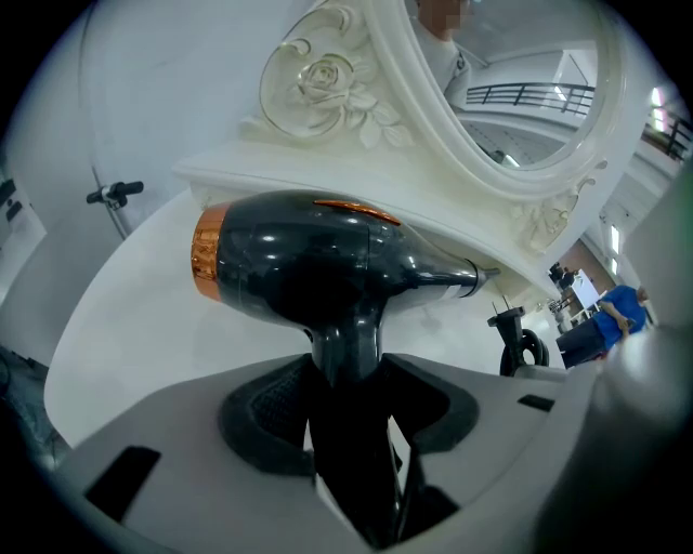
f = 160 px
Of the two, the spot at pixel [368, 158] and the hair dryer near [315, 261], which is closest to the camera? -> hair dryer near [315, 261]
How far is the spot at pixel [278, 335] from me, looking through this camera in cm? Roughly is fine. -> 13
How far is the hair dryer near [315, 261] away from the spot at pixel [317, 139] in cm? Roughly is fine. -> 21
